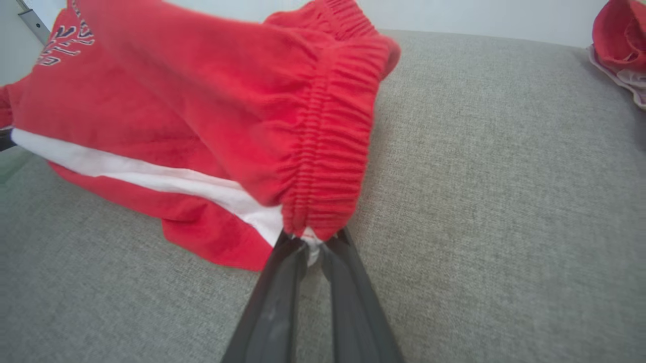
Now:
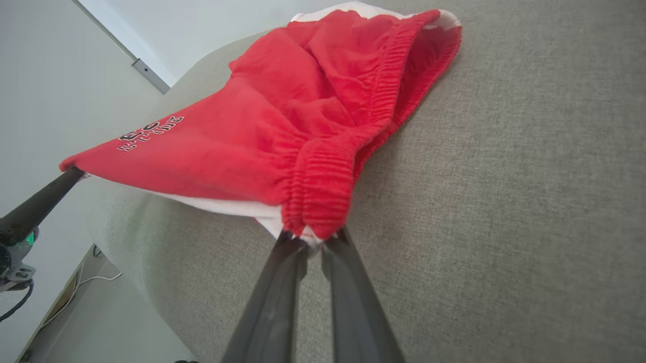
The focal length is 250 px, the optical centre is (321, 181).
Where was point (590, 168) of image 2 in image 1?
[578, 304]
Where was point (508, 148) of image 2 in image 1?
[488, 257]
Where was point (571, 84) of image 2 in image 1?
[548, 192]
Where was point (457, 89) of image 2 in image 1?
[427, 165]
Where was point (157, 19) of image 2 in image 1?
out of view
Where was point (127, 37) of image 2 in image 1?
out of view
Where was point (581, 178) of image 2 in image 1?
[570, 316]
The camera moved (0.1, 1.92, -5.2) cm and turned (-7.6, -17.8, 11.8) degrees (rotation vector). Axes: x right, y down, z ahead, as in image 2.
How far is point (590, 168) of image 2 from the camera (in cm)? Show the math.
Match in image 1: (578, 304)
Lens distortion: too large to triangulate
Depth by eye: about 10.8 cm
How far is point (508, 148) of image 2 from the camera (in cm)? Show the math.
Match in image 1: (488, 257)
Lens distortion: small
Without the rotation = (488, 257) rotated by (7.6, 17.8, -11.8) degrees = (642, 186)
Disparity in x = 642 - 508 = 134 px
Pixels from centre = 642 - 321 = 321 px
Depth = (focal length * move right - pixels from centre * move ahead) / disparity = (250 * 0.1 - 321 * (-5.2)) / 134 = (25 - (-1669.2)) / 134 = 1694.2 / 134 = 12.6 cm
